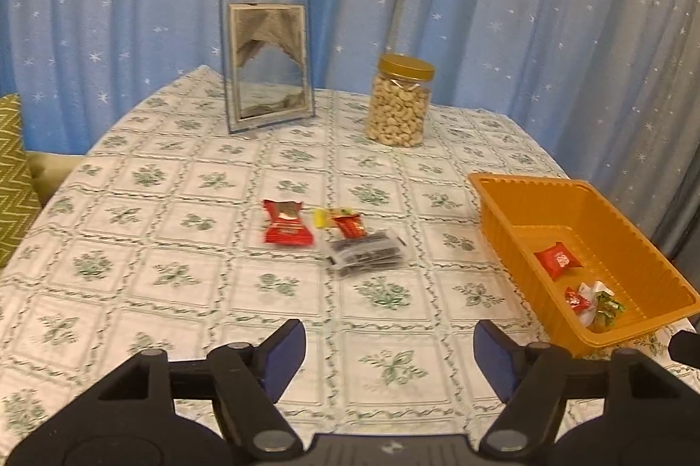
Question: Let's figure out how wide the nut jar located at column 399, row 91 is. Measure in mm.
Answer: 93 mm

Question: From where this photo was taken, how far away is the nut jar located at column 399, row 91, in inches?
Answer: 24.0 in

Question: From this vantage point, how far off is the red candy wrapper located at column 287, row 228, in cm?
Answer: 39.8 cm

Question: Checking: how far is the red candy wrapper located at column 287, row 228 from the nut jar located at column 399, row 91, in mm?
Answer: 327 mm

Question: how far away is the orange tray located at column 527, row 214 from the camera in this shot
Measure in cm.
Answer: 51.9 cm

